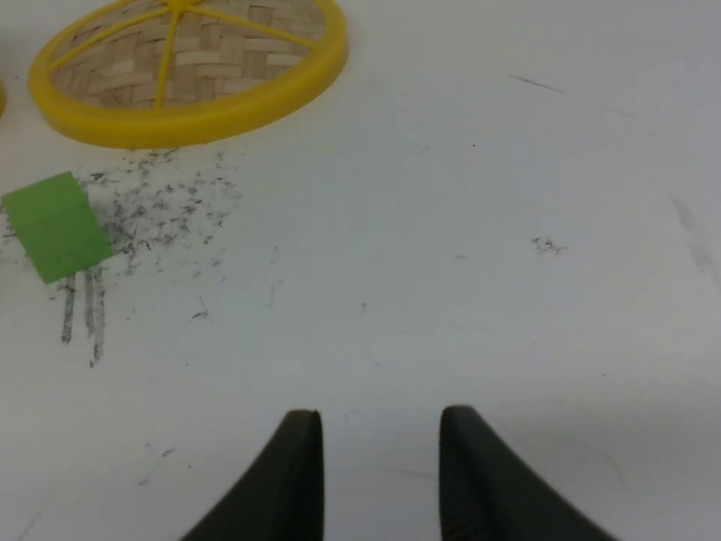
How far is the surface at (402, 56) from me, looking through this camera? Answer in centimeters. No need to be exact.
48 cm.
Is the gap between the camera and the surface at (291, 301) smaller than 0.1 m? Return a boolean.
False
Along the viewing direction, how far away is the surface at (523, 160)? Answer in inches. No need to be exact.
15 in.
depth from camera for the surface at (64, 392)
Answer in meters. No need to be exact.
0.28 m.
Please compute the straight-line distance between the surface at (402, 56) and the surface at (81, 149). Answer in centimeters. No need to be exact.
22 cm.
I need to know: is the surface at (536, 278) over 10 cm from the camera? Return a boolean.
True
